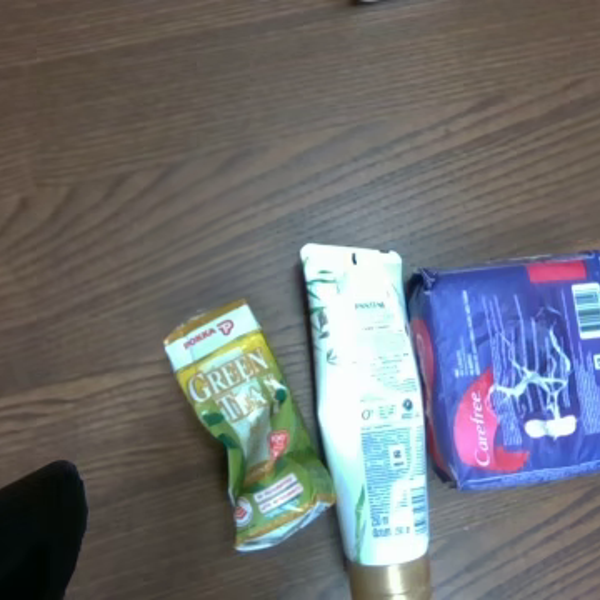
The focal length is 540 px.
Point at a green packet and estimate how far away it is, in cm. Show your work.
Position in the image: (225, 367)
Opposite edges: (211, 313), (291, 534)
Size in pixels = √((291 - 211)² + (534 - 313)²) = 235 px
Physical size ≈ 12.8 cm
Distance = focal length × physical size / size in pixels = 540 × 12.8 / 235 = 29.4 cm
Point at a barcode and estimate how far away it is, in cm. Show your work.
Position in the image: (592, 315)
Opposite edges: (586, 284), (594, 337)
Size in pixels = √((594 - 586)² + (337 - 284)²) = 54 px
Physical size ≈ 3.2 cm
Distance = focal length × physical size / size in pixels = 540 × 3.2 / 54 = 32.0 cm
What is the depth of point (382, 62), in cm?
39.0
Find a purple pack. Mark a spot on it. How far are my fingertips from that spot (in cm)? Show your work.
Where the fingertips would meet: at (353, 493), depth ≈ 9.5 cm
Purple pack: at (532, 424), depth ≈ 30.6 cm
Ahead = object depth - fingertip depth = 30.6 - 9.5 = 21.1 cm
Right of the fingertips ≈ 10.0 cm
Down from the fingertips ≈ 3.6 cm
Distance = √(ahead² + right² + down²) = √(21.1² + 10.0² + 3.6²) = 23.6 cm
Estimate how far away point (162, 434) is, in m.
0.34
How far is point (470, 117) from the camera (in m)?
0.39
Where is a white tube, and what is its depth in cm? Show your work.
Position in the image: (369, 409)
Opposite edges: (320, 426), (421, 414)
Size in pixels = √((421 - 320)² + (426 - 414)²) = 102 px
Physical size ≈ 6.0 cm
Distance = focal length × physical size / size in pixels = 540 × 6.0 / 102 = 31.8 cm
